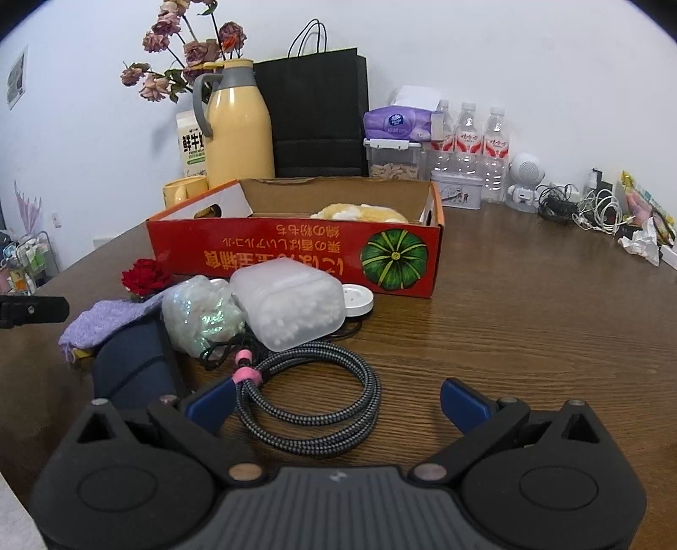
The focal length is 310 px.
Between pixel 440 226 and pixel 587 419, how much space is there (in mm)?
211

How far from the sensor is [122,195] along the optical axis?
935 millimetres

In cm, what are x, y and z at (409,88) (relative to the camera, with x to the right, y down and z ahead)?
(14.9, -46.1, 54.1)

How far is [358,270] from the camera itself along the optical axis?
28.7 cm

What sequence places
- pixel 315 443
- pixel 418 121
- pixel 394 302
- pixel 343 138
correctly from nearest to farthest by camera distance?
pixel 315 443 < pixel 394 302 < pixel 418 121 < pixel 343 138

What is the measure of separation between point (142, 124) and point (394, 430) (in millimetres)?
1135

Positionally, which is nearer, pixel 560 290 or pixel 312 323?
pixel 312 323

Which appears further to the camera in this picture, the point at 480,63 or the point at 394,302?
the point at 480,63

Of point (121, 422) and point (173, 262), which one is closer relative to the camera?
point (121, 422)

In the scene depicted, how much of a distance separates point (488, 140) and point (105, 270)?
2.511 ft

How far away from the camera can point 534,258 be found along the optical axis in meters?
0.370

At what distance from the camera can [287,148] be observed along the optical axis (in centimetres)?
62.4

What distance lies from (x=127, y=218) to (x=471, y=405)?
129.3cm

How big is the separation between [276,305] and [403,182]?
0.328 metres

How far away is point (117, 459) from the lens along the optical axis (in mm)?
49

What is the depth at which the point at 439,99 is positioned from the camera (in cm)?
51.8

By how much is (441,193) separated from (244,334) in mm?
505

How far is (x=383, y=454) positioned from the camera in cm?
15.6

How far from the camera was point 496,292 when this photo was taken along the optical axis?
0.296 meters

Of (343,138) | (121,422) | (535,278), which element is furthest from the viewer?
(343,138)

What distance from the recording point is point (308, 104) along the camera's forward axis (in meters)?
0.563

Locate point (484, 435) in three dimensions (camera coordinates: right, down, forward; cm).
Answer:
(3.6, 3.2, 6.8)

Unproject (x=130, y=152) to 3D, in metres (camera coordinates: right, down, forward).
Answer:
(-0.740, -0.539, 0.834)
